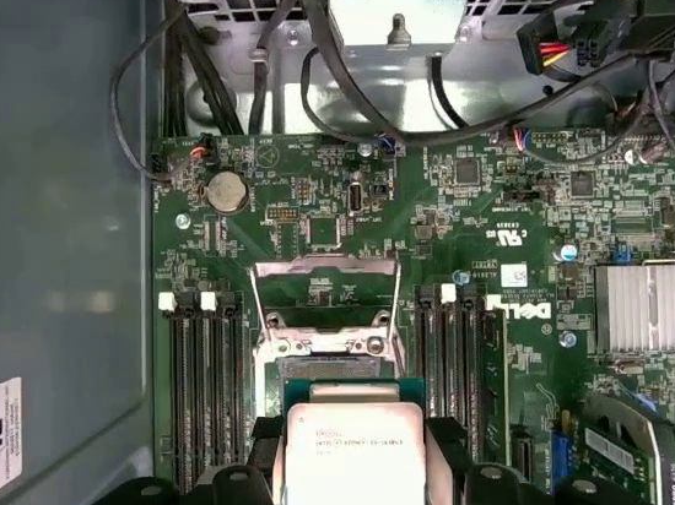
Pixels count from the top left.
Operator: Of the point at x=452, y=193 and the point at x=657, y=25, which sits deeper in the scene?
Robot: point at x=452, y=193
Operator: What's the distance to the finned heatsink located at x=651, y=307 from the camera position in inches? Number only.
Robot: 9.3
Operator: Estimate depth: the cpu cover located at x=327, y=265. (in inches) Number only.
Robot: 9.4
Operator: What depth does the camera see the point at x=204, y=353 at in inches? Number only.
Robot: 9.7
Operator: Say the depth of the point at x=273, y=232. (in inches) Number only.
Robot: 9.8
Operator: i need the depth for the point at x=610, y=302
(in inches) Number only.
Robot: 9.3
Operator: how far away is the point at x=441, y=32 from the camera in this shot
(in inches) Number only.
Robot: 6.6
